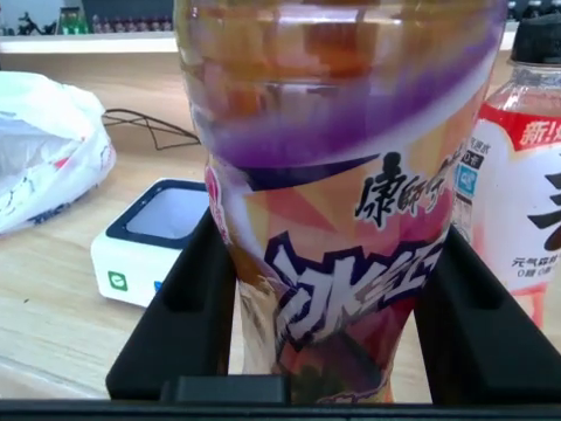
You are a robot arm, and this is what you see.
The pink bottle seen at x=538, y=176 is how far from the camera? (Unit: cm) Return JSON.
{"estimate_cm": 16.0}

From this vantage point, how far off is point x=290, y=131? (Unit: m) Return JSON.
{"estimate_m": 0.063}

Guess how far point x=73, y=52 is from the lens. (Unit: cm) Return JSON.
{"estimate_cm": 60.6}

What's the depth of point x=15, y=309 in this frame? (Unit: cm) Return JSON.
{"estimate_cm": 33.9}

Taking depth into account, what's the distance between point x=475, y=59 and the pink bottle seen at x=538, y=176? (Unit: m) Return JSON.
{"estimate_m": 0.128}

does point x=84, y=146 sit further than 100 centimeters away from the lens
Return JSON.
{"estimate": false}

